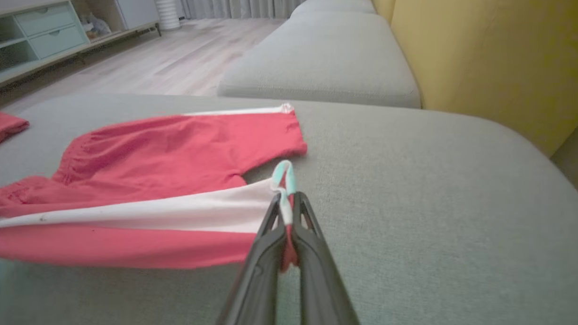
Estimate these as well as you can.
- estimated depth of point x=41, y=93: 1599 millimetres
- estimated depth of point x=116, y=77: 1754 millimetres
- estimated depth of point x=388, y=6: 1397 millimetres
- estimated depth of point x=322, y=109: 429 millimetres
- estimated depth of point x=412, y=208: 250 millimetres
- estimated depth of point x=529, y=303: 179 millimetres
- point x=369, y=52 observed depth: 767 millimetres
